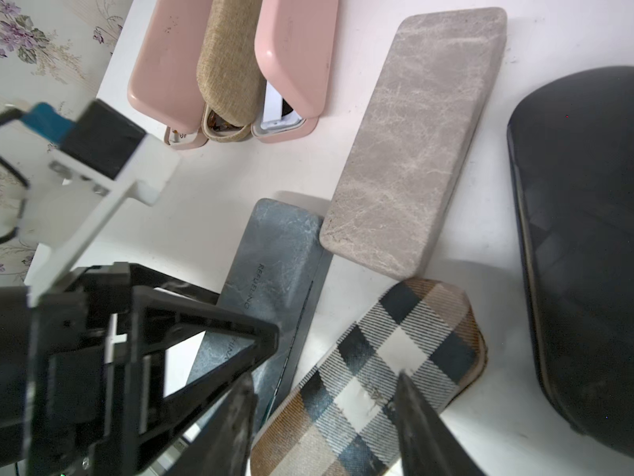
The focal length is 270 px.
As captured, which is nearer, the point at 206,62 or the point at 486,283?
the point at 486,283

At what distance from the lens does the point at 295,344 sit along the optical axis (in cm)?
18.5

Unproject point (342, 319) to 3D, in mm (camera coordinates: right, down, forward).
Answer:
(18, 54, 189)

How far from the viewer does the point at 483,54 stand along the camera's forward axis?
0.503ft

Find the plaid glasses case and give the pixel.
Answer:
(381, 362)

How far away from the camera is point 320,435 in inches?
5.52

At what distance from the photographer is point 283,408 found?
0.153m

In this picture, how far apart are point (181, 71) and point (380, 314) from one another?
0.961 ft

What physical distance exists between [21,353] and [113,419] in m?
0.043

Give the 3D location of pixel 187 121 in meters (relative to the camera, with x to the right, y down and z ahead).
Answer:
(-0.139, -0.116, 0.283)

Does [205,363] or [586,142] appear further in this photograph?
[205,363]

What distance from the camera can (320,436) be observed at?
0.140m

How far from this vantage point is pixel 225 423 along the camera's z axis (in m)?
0.071

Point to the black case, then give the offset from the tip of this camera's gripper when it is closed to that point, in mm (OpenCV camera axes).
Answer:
[611,247], offset (119, -47, 13)

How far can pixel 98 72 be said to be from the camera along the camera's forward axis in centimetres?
53.8

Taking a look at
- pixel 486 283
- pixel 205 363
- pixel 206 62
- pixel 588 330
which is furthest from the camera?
pixel 206 62

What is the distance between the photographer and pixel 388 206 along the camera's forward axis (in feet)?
0.518

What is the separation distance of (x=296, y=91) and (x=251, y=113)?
72 mm

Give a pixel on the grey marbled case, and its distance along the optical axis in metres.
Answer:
(414, 136), 0.160 metres

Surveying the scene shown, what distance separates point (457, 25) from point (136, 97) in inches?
10.75
